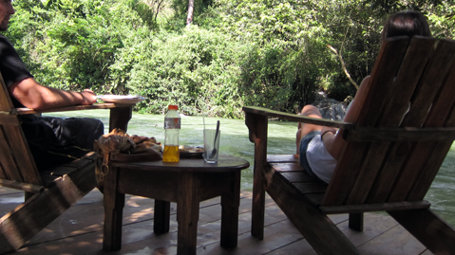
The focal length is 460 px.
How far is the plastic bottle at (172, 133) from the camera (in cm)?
205.3
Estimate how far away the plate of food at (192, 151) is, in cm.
225.0
